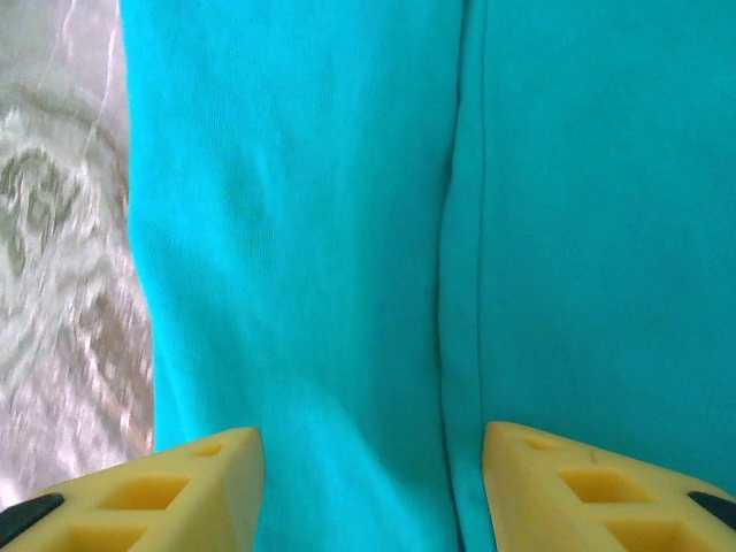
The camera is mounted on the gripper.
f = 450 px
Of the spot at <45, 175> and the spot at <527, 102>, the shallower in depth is the spot at <527, 102>.
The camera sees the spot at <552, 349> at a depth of 4 in.
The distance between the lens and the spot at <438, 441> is 4 in.
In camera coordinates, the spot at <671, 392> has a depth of 3 in.
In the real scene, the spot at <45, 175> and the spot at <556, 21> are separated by 7 in, point to point.
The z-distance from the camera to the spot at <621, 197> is 4 in.
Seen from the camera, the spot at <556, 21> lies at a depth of 4 in.
